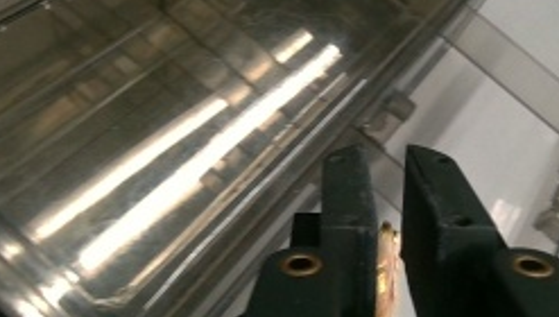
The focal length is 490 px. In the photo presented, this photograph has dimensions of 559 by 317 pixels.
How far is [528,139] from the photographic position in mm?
260

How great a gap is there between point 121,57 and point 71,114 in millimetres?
35

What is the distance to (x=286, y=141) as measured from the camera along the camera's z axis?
0.748ft

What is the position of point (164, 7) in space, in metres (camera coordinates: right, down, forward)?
(-0.055, -0.073, 0.245)

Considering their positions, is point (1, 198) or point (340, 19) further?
point (340, 19)

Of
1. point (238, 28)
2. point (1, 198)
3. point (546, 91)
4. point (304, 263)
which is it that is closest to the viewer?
point (304, 263)

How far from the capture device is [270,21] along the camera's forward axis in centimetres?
25.7

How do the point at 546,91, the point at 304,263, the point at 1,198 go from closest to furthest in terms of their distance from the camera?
the point at 304,263 → the point at 546,91 → the point at 1,198

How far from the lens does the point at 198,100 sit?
9.01 inches

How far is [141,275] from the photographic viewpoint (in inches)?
7.52

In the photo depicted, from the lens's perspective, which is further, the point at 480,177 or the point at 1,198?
the point at 480,177

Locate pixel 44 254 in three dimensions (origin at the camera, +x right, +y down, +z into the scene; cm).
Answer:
(-8.4, 3.5, 18.9)

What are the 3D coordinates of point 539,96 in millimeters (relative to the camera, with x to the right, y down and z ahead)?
(91, -22, 161)

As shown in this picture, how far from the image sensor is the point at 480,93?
26.8cm

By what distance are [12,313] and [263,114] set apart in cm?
15.9

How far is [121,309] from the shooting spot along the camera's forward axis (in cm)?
18.5

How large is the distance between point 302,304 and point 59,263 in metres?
0.151

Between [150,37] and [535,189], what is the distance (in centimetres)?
20.8

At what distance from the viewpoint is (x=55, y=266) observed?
0.617 ft

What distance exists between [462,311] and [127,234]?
0.149 meters

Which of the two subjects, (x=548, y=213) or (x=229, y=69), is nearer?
(x=548, y=213)

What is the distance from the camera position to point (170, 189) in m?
0.208

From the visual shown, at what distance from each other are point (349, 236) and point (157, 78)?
0.171m
